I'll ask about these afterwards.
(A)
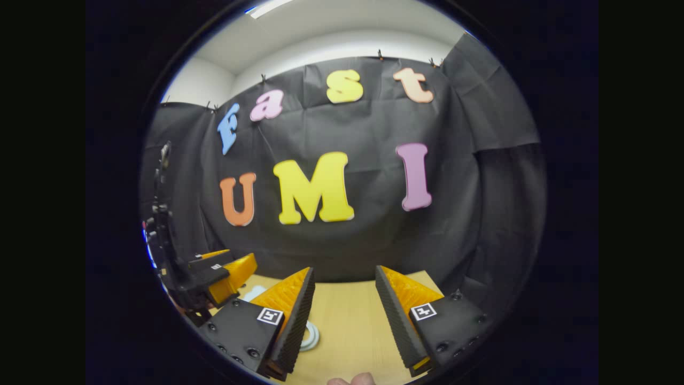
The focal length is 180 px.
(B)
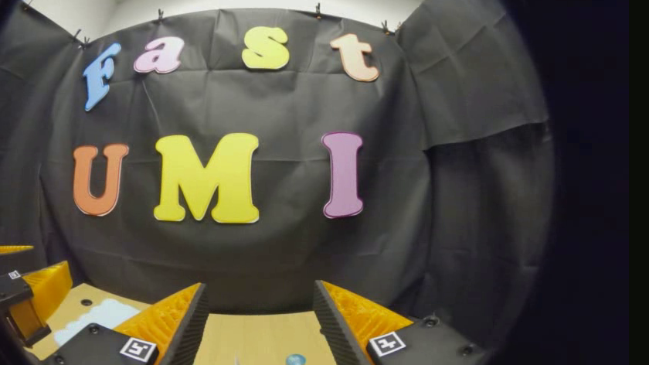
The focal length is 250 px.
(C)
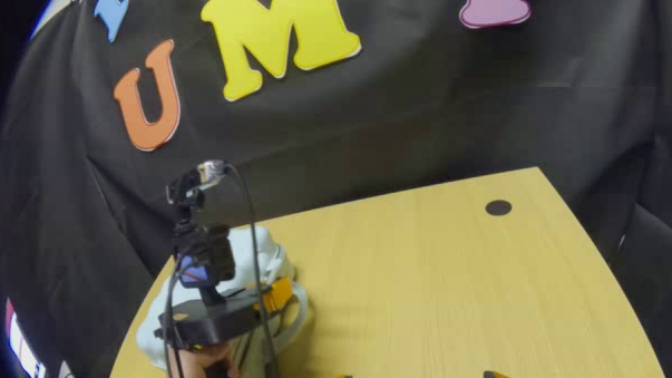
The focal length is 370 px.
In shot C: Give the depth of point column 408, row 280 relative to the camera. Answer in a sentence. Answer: It's about 560 millimeters away.
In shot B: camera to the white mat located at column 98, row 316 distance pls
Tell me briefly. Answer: About 378 millimeters from the camera.
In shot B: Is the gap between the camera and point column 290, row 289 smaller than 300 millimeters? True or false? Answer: False
